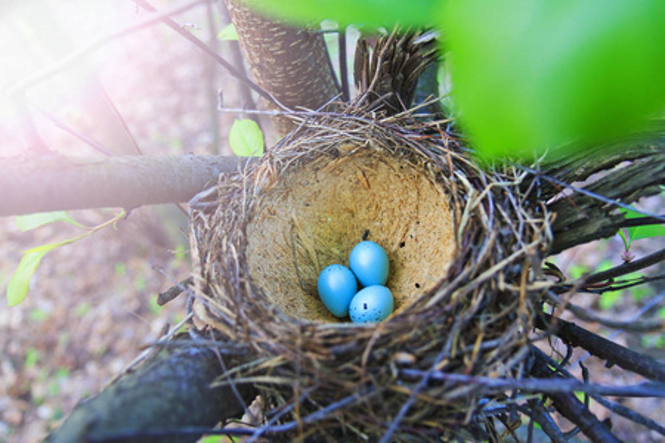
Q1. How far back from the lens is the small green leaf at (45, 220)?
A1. The depth is 262 millimetres.

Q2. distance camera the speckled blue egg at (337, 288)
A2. Its depth is about 302 millimetres.

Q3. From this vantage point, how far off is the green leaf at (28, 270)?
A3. It's roughly 254 millimetres from the lens.

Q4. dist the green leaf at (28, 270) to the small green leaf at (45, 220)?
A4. My estimate is 25 millimetres.

